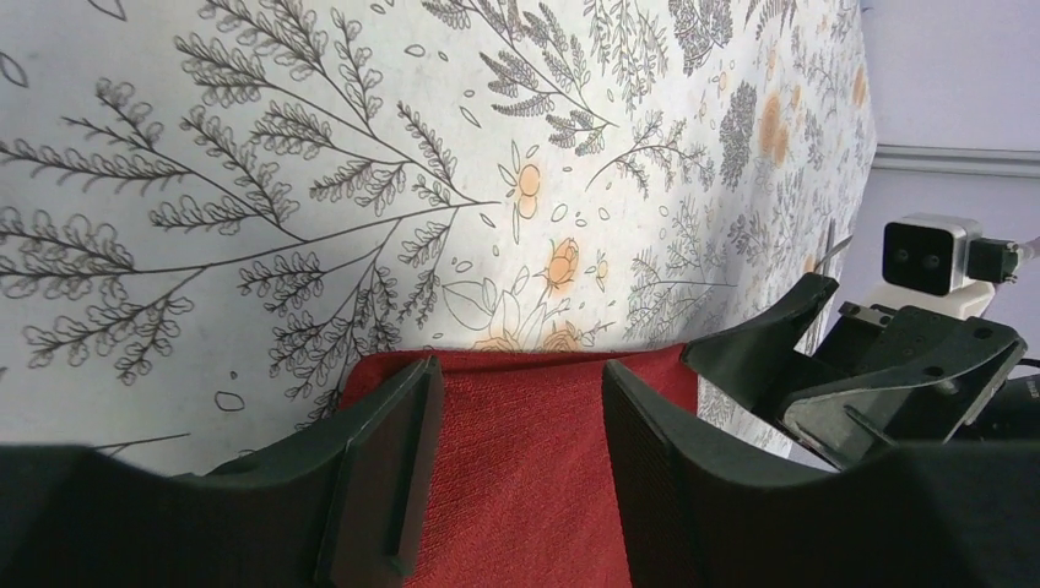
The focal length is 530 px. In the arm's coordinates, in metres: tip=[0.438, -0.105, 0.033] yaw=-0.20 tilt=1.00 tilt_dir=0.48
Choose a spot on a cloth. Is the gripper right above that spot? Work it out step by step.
Cloth: pixel (521, 529)
Where the gripper would land: (459, 346)
Gap right in the image ≈ 0.025 m
Gap up in the image ≈ -0.085 m
Image right, in the arm's axes = (cos(yaw), sin(yaw)) = (cos(-0.20), sin(-0.20)) = (0.980, -0.199)
Image up, in the arm's axes = (-sin(yaw), cos(yaw)) = (0.199, 0.980)
Move = gap right · image right + gap up · image up = 0.025 · (0.980, -0.199) + (-0.085) · (0.199, 0.980) = (0.008, -0.088) m
Goal = tip + move = (0.438, -0.105) + (0.008, -0.088) = (0.446, -0.193) m
Distance to move = √(0.008² + (-0.088)²) = 0.088 m
Lined up (within 0.02 m)? 0.088 ≥ 0.02, so no
